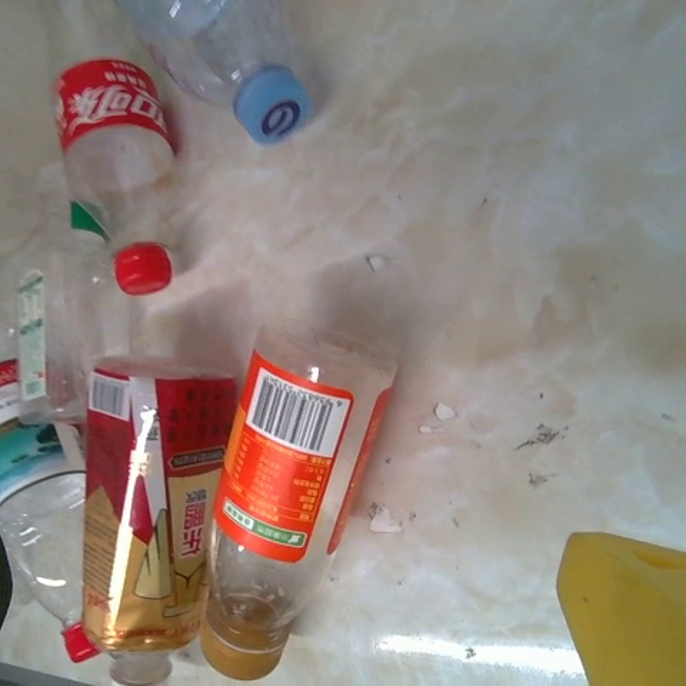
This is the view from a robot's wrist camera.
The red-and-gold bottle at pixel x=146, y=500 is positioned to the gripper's left.
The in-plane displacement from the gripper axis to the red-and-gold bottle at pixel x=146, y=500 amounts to 62 millimeters left and 104 millimeters down.
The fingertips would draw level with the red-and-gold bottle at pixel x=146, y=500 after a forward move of 135 millimeters.
